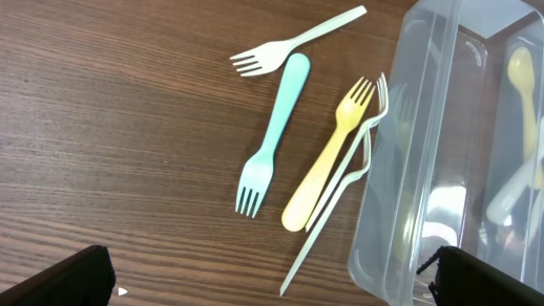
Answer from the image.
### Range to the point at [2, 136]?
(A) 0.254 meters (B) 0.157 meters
(A) 0.254 meters

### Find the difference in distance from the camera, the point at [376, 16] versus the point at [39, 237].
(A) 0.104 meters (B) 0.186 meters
(A) 0.104 meters

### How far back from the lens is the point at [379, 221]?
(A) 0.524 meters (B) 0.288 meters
(B) 0.288 meters

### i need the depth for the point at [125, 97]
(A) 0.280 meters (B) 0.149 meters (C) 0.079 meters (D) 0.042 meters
(A) 0.280 meters

